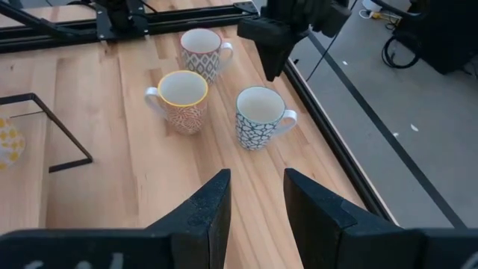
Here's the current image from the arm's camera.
Using a depth slice that isolates whichever of the patterned mug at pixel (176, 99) and the thin black bent bracket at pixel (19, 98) is nearer, would the slice exclude the thin black bent bracket?
=> No.
If a hook dragged the thin black bent bracket horizontally until it reached the nearer side edge of the picture, would it move left or right?
=> Left.
A hand sweeping in sideways from the right side of the frame would come level with which one first, the patterned mug or the thin black bent bracket?
=> The patterned mug.
Suppose a depth sensor read the thin black bent bracket as exactly as far away as the patterned mug, and the reading for the patterned mug was accurate. Was the reading for the thin black bent bracket too high or too low?
=> Too high.
